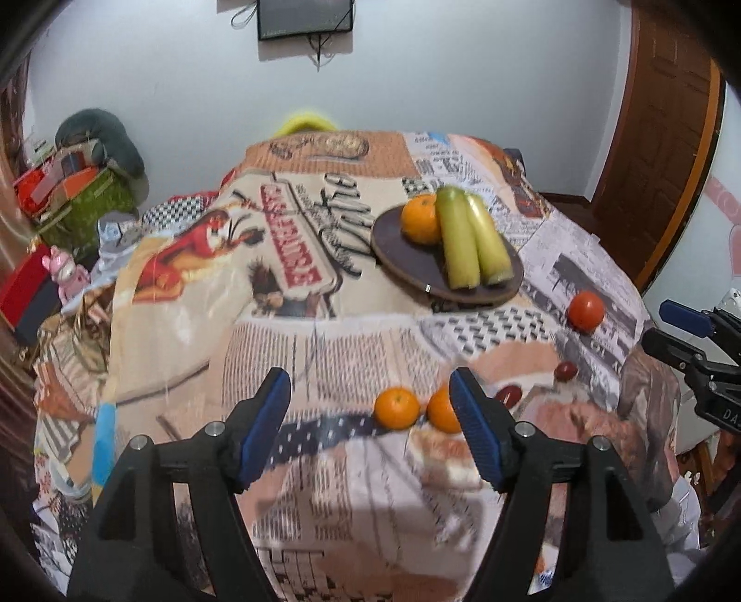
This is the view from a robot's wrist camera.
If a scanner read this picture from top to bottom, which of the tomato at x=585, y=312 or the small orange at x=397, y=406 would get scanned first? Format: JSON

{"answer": "the tomato"}

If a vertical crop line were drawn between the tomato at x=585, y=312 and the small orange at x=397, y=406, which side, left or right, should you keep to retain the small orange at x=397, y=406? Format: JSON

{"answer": "left"}

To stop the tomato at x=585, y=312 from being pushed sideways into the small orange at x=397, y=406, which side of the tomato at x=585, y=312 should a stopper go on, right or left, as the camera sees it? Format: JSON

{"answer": "left"}

